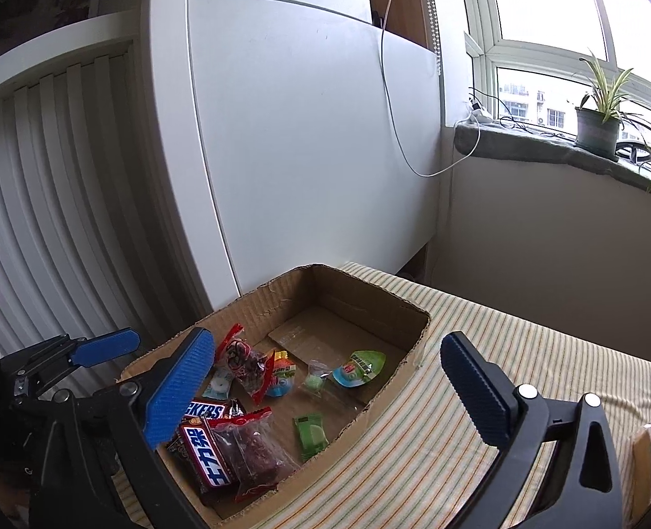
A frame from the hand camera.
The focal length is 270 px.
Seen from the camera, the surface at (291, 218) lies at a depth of 32.6 centimetres.
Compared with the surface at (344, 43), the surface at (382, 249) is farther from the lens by 24.5 centimetres.
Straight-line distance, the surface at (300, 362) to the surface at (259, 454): 12.0 centimetres.
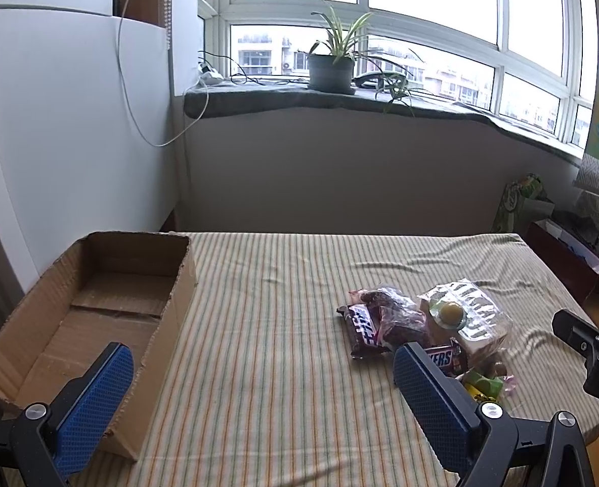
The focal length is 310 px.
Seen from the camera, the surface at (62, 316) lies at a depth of 28.5 centimetres.
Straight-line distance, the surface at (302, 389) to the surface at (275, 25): 156.0 centimetres.
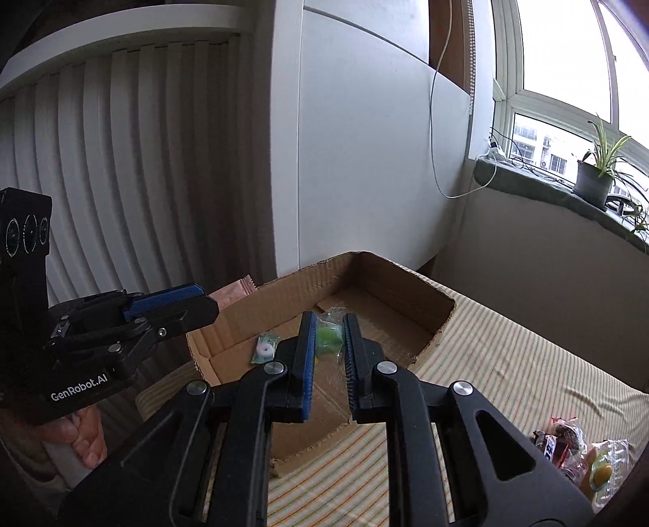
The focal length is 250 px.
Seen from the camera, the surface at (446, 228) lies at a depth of 70.9 centimetres.
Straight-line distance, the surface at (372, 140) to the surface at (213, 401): 35.8 centimetres.
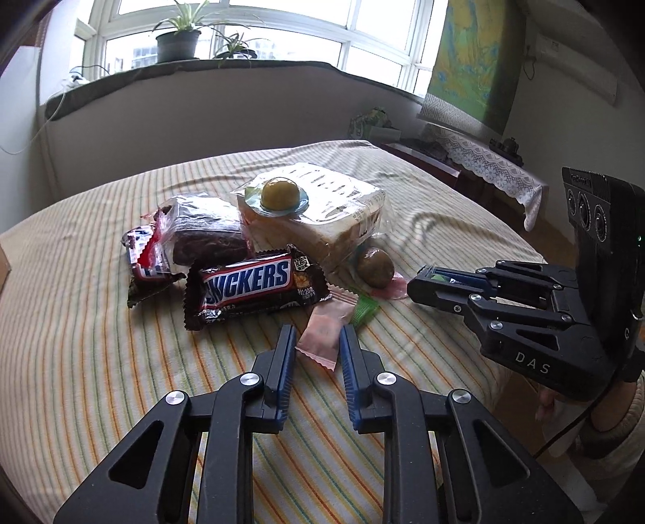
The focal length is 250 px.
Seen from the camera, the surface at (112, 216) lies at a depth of 18.0 centimetres.
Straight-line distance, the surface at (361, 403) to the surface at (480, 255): 23.3 centimetres.
